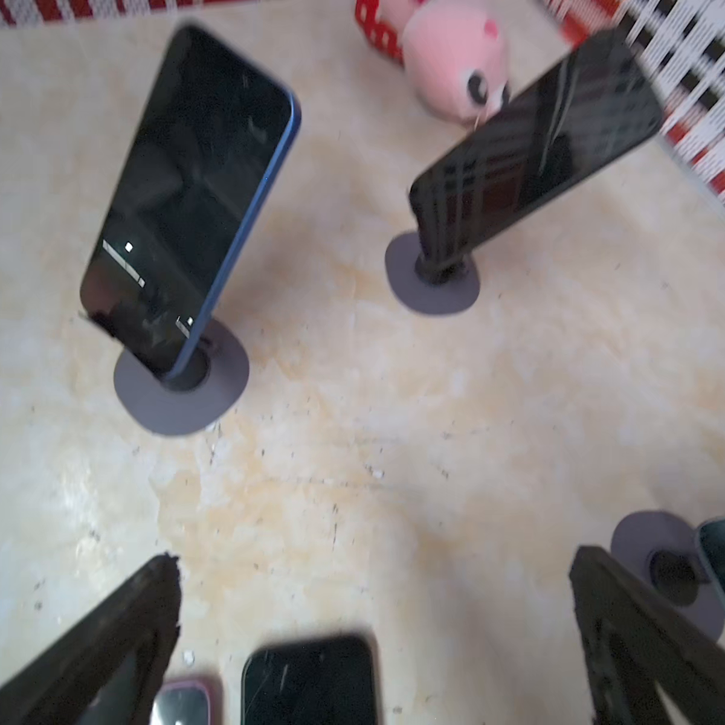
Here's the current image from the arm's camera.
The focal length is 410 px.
Q: Of the right or left border of the picture, which does the black phone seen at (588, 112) sit away from?
A: left
Q: Would someone who claims the black phone lies left of the image centre be mistaken?
A: yes
